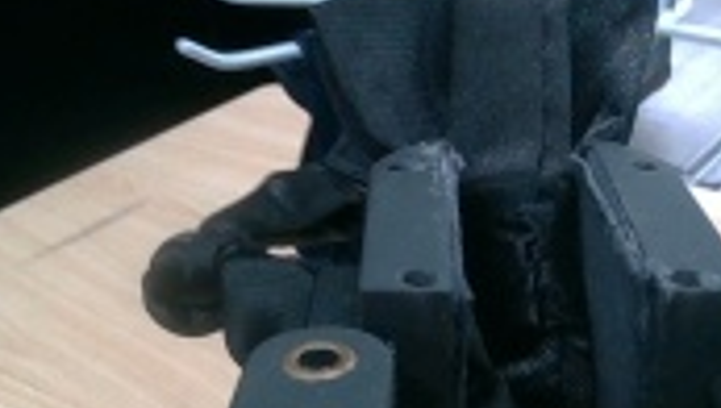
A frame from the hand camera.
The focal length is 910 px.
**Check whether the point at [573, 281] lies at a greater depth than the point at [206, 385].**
no

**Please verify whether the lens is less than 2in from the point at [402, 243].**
no

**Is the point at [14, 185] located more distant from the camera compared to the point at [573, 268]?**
yes

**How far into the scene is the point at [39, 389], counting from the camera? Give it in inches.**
17.9in from the camera.

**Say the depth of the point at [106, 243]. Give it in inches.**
Approximately 22.4in.

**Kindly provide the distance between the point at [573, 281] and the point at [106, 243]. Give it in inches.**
Roughly 19.9in.

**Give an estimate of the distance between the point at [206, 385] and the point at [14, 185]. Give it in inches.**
About 40.2in apart.

